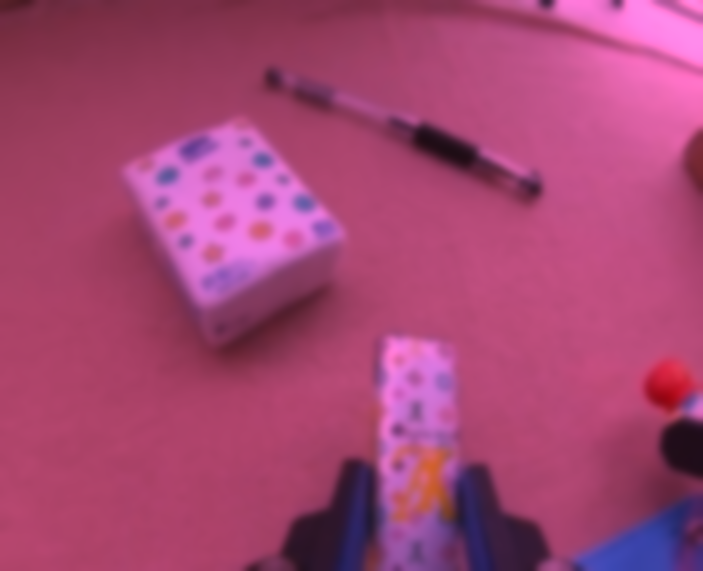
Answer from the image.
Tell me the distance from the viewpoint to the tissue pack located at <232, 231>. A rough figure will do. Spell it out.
one hundred fifty-three millimetres

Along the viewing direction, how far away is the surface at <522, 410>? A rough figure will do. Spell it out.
one hundred sixty-four millimetres

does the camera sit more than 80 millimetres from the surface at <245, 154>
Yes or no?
yes

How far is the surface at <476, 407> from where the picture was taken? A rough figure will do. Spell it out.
one hundred sixty-three millimetres

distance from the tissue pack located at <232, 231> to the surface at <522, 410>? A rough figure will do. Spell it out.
one hundred sixteen millimetres

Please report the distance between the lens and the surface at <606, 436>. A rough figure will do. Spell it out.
one hundred sixty-two millimetres

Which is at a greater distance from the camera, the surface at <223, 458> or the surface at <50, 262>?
the surface at <50, 262>

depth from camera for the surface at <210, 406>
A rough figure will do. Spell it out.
one hundred fifty-one millimetres

